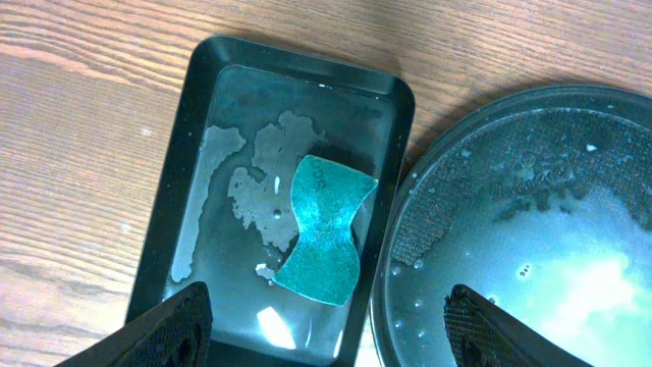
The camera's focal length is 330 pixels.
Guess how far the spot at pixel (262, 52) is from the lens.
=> Roughly 286 mm.
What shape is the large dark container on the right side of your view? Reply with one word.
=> Round
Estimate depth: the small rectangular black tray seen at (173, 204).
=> I'd estimate 284 mm.
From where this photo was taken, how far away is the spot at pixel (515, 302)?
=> 296 mm.
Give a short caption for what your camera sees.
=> A blue-teal sponge lies in a wet black tray on a wooden surface.
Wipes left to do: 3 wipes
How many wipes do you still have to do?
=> 3 wipes
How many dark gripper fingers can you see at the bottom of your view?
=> There are two gripper fingers in view.
